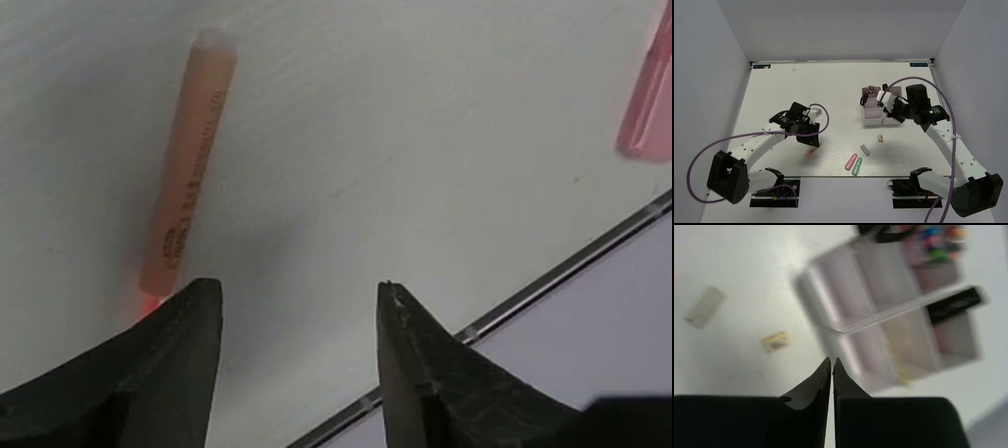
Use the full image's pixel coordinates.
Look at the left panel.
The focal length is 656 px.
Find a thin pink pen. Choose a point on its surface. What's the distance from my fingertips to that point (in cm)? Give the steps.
Where the fingertips would meet: at (296, 296), depth ≈ 14.9 cm
Thin pink pen: at (187, 184), depth ≈ 19.2 cm
Forward = object depth - fingertip depth = 19.2 - 14.9 = 4.3 cm
Right of the fingertips ≈ -3.4 cm
Down from the fingertips ≈ -2.8 cm
Distance = sqrt(forward^2 + right^2 + down^2) = sqrt(4.3^2 + (-3.4)^2 + (-2.8)^2) = 6.2 cm
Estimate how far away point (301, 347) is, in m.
0.246
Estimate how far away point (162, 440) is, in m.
0.106
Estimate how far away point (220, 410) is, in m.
0.246
